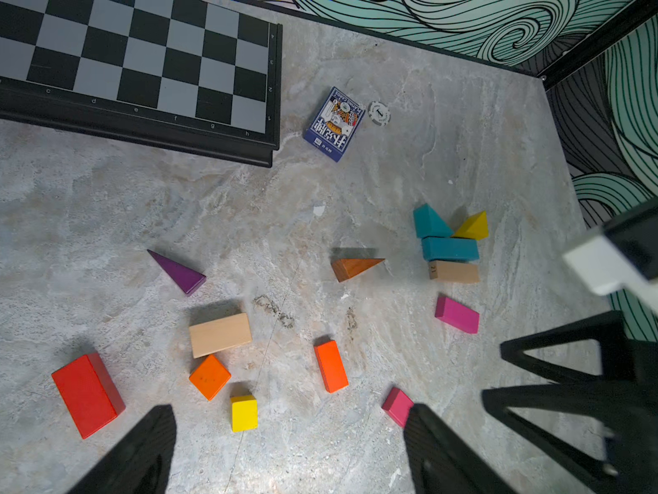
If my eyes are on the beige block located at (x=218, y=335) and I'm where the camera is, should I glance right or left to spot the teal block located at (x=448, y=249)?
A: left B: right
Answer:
B
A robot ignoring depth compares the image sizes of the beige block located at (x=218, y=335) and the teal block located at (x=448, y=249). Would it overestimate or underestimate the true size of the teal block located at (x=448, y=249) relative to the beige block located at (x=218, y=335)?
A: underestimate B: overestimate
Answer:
A
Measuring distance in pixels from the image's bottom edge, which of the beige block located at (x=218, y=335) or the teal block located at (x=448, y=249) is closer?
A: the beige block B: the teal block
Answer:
A
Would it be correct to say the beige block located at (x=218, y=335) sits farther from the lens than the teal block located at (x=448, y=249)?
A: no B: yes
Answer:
A
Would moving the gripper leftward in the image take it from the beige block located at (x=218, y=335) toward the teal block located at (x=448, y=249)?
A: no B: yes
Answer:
A
